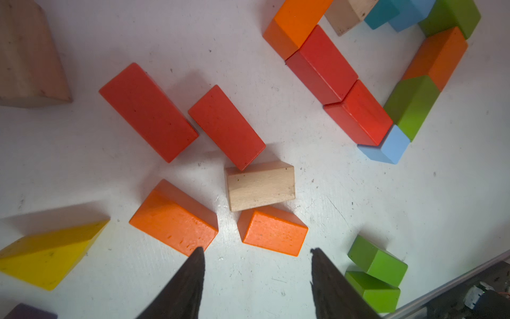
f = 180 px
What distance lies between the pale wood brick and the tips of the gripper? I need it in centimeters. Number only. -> 6.0
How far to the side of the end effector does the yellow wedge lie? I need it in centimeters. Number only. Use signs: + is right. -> -13.9
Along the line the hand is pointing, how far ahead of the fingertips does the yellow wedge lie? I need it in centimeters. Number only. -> 1.6
